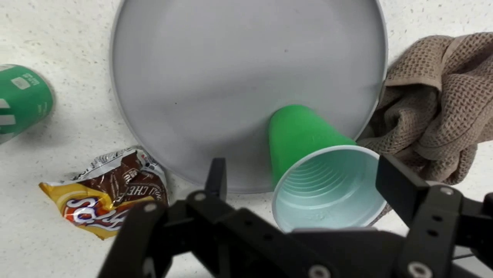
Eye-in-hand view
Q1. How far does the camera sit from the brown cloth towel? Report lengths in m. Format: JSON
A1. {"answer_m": 0.263}

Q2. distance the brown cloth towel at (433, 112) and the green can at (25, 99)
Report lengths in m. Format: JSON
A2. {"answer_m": 0.360}

